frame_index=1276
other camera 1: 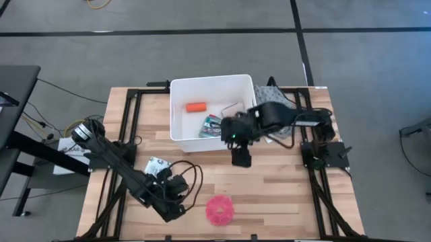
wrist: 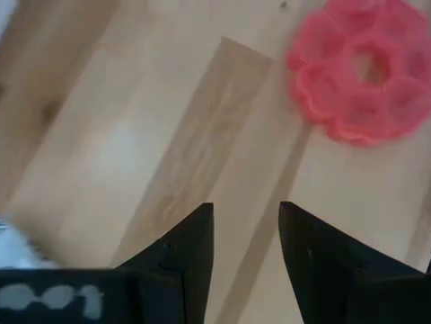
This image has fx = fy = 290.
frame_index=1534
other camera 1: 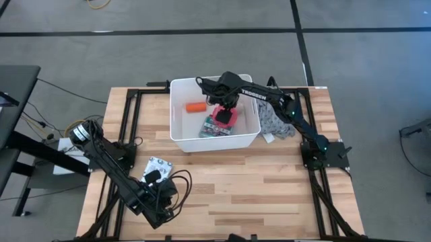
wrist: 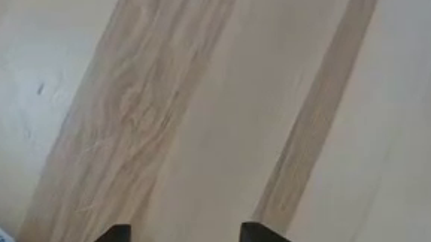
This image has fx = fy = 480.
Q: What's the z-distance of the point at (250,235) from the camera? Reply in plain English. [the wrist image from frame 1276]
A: Roughly 0.226 m.
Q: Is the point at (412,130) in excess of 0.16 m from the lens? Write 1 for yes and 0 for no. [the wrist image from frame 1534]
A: 1
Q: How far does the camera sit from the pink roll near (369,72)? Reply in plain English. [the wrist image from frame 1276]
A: The pink roll near (369,72) sits about 0.243 m away.
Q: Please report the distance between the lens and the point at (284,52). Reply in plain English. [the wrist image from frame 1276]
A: Around 0.243 m.
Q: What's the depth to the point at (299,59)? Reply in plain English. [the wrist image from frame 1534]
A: Somewhere near 0.215 m.
